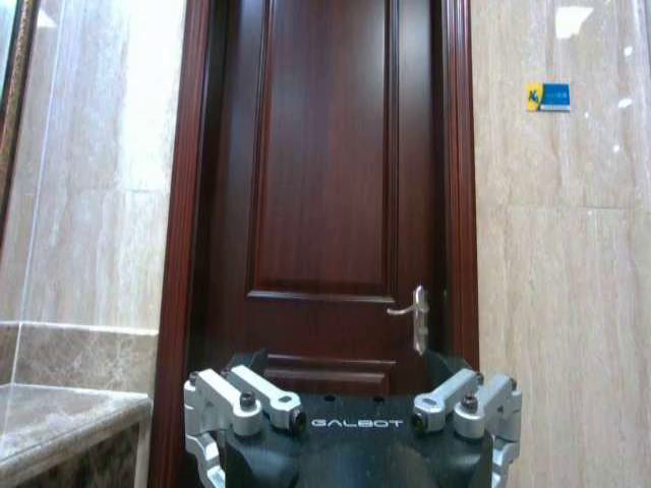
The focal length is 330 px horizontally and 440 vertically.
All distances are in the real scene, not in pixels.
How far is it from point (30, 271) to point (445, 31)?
1.279 meters

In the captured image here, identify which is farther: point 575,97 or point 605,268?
point 575,97

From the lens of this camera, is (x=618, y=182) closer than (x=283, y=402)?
No

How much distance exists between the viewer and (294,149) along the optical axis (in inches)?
40.66

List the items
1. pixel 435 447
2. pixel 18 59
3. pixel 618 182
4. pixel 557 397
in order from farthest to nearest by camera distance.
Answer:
pixel 18 59 > pixel 618 182 > pixel 557 397 > pixel 435 447

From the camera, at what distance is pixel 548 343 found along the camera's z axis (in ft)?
2.739

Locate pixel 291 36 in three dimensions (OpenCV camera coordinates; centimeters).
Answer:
(-13.2, -51.2, 108.8)

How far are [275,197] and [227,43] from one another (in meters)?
0.429

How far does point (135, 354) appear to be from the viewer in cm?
84.7

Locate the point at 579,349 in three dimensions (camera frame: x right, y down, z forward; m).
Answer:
(0.624, 0.200, 0.830)

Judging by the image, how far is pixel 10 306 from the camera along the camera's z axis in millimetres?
887

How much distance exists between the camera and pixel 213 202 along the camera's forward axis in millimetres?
1001

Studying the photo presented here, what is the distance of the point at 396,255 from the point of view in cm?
97.5

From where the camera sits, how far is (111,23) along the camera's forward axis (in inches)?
39.87

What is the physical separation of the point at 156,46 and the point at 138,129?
0.672 feet

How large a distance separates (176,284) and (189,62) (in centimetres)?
48.3

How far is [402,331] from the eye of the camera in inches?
37.13

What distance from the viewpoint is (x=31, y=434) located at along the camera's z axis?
1.812ft

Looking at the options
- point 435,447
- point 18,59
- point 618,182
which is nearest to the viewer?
point 435,447

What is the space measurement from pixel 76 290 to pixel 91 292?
0.135ft

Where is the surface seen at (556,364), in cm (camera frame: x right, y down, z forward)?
(56.6, 22.8, 82.7)

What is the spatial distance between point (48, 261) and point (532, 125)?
137.1cm
